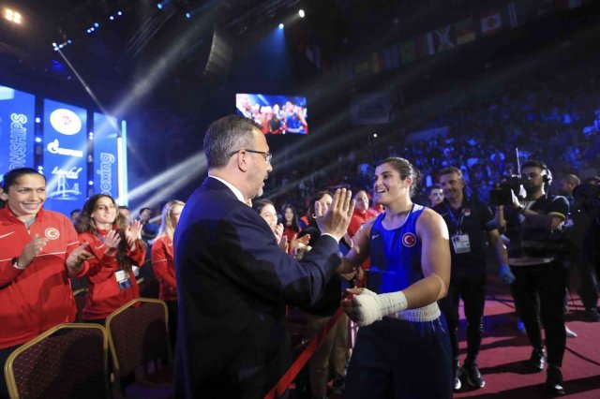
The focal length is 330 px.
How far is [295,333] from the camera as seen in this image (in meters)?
4.41

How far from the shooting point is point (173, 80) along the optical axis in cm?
1038

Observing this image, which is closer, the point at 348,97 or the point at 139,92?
the point at 139,92

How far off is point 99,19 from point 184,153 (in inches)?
212

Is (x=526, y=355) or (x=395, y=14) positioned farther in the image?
(x=395, y=14)

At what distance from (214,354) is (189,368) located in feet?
0.44

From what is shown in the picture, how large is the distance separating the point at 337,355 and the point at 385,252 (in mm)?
1984

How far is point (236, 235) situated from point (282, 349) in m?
0.64

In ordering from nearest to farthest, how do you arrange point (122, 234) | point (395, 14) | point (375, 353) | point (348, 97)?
point (375, 353)
point (122, 234)
point (395, 14)
point (348, 97)

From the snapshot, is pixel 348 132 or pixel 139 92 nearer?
pixel 139 92

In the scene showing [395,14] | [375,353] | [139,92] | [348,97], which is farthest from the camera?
[348,97]

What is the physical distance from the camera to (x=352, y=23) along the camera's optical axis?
15.7 m

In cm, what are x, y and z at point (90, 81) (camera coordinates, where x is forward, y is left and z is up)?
(1074, 691, 391)

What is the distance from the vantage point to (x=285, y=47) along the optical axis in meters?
13.7

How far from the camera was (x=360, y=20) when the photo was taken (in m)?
15.4

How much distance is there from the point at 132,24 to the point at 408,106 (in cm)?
1497

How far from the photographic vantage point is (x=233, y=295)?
1.36 meters

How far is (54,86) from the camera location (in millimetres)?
10148

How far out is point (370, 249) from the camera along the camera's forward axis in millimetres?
2412

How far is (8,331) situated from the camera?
8.30 ft

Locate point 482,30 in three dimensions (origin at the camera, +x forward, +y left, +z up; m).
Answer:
(13.64, -7.64, 7.09)

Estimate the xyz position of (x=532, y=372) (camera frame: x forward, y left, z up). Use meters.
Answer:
(3.71, -2.64, -1.97)

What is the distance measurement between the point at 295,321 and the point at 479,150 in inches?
521
